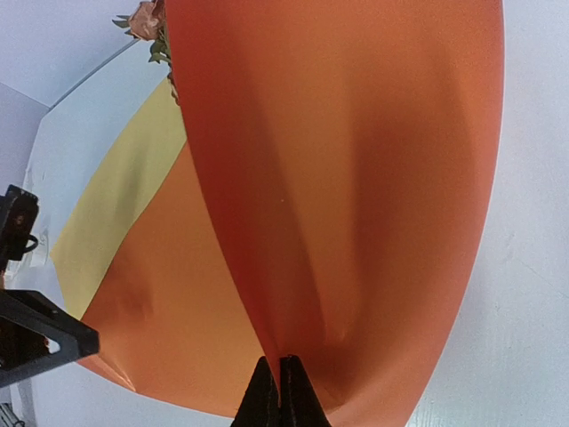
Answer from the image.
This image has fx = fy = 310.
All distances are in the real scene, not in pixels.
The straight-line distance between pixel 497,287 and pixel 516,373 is two inches.
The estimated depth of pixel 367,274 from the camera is seven inches.
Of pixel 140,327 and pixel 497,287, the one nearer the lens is pixel 497,287.
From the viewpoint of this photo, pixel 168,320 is ten inches away.
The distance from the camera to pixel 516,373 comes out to five inches.
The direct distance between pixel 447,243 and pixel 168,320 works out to nine inches.
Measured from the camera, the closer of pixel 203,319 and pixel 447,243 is pixel 447,243.
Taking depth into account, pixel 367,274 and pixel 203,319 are five inches apart.
